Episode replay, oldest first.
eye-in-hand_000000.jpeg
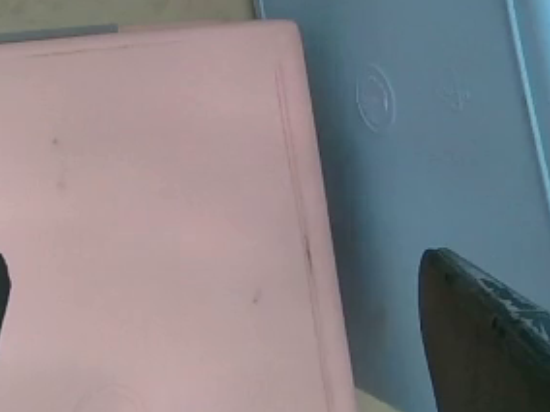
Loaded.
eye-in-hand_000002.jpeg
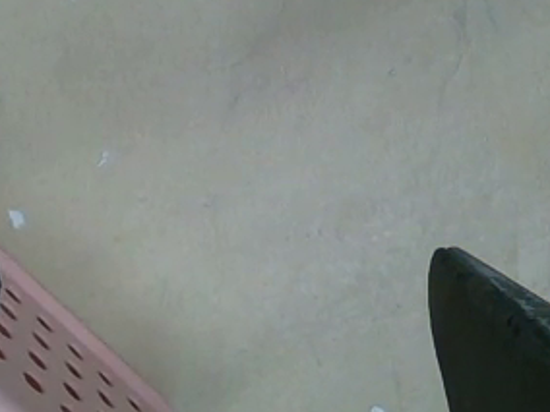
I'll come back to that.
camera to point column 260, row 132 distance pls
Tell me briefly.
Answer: The depth at point column 260, row 132 is 11.3 in.
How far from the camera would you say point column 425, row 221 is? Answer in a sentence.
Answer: Along the camera's viewing axis, point column 425, row 221 is 12.2 in out.
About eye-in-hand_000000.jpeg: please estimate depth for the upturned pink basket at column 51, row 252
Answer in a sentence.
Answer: The upturned pink basket at column 51, row 252 has a depth from the camera of 9.9 in.
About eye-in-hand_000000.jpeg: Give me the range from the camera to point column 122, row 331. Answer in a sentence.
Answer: Point column 122, row 331 appears at a camera distance of 10.4 in.
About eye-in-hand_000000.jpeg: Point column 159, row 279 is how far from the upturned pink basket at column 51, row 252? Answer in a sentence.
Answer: The distance from the upturned pink basket at column 51, row 252 to point column 159, row 279 is 1.5 in.
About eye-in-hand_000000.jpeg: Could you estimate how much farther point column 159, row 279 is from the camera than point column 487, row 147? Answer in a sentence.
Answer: Point column 159, row 279 is farther from the camera than point column 487, row 147 by 1.8 in.
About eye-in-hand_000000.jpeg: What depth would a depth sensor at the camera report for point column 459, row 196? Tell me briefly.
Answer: The depth of point column 459, row 196 is 9.6 in.
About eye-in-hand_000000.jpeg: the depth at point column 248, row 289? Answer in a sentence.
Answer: Point column 248, row 289 appears at a camera distance of 11.1 in.
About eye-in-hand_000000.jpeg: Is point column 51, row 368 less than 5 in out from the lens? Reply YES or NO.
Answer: NO
